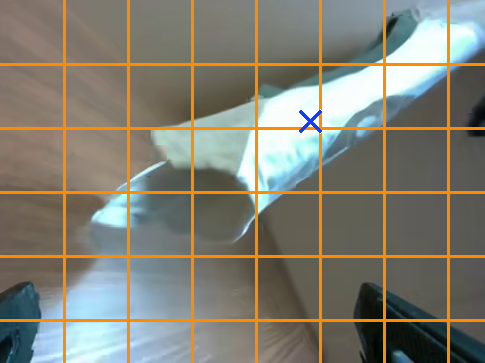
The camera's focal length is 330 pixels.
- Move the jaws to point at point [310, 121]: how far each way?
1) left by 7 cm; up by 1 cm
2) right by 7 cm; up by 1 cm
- 2
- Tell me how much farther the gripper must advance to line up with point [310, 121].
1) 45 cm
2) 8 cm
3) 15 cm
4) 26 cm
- 3
